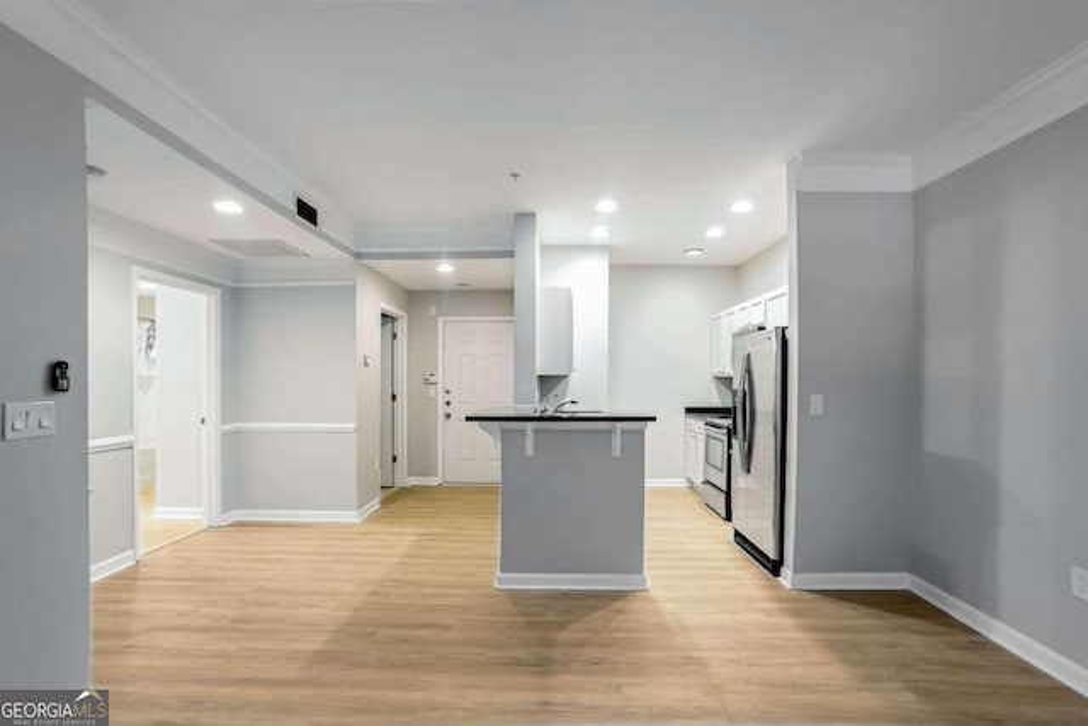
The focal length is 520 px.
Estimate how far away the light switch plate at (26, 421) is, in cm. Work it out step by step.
Edge pixels: (2, 420), (55, 420)
Real size: about 17.6 cm
Size in pixels = 55 - 2 = 53 px
Distance = focal length * real size / size in pixels = 520 * 17.6 / 53 = 172.7 cm
